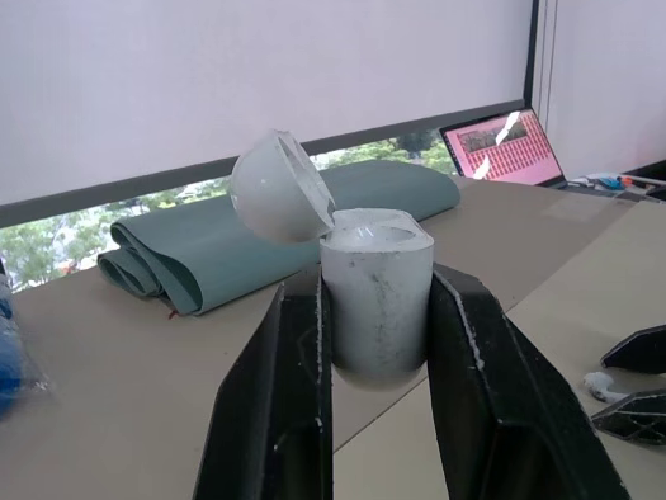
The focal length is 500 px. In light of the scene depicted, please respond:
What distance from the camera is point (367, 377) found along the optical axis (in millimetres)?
87

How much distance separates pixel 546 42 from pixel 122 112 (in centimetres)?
108.7

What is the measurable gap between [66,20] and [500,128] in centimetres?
86.9

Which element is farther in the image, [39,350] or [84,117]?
[84,117]

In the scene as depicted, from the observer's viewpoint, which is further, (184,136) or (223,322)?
(184,136)

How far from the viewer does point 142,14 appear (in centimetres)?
68.7

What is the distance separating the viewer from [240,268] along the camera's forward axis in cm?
43.0

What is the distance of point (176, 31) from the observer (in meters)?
0.724

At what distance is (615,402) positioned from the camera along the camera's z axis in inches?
10.23

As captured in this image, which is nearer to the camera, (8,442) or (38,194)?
(8,442)

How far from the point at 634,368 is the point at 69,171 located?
0.677 metres

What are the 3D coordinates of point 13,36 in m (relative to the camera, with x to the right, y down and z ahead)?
(-0.383, -0.257, 0.596)

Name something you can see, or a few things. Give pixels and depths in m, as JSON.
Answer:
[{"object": "white earbud case", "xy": [372, 288], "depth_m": 0.080}]

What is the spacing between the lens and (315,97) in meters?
0.919

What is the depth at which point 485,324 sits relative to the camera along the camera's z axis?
2.83 inches

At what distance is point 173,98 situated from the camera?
74.3 cm

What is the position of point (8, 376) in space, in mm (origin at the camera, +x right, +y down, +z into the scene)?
(-192, 74, 293)

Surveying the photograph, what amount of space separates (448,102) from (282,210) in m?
1.168
